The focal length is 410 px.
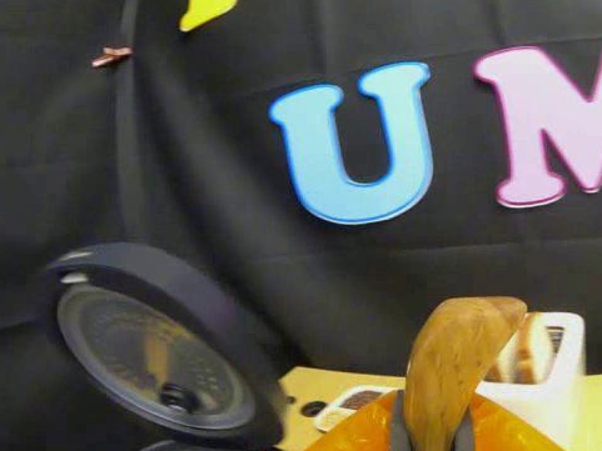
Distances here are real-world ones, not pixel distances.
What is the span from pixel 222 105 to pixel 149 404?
736 millimetres

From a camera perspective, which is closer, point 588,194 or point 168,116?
point 588,194

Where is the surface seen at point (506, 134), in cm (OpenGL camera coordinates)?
(34.5, 18.1, -60.6)

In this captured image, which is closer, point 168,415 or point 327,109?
point 168,415

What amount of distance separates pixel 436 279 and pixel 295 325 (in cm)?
36.0

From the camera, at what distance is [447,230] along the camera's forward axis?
0.695 m

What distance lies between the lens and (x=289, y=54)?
2.663ft

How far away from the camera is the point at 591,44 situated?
19.20 inches

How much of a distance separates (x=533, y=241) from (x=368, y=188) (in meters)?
0.331

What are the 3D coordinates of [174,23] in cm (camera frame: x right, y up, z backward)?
(-37.4, 57.0, -89.1)

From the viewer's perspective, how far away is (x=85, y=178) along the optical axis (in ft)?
3.386

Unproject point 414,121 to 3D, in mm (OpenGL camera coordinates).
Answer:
(202, 218, -693)

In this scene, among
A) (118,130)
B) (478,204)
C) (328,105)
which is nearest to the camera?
(478,204)

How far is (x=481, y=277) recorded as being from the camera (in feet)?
2.213

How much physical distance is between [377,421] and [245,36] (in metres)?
0.944

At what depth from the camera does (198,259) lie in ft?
3.197

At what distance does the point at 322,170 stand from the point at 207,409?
1.898ft

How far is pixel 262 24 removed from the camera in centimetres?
83.1

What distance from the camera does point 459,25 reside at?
61.5cm

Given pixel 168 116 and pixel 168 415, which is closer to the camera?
pixel 168 415

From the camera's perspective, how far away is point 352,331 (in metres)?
0.843

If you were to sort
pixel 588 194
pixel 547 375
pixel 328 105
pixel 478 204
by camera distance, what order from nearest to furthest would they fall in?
pixel 547 375 → pixel 588 194 → pixel 478 204 → pixel 328 105

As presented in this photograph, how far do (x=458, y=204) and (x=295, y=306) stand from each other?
0.449 m
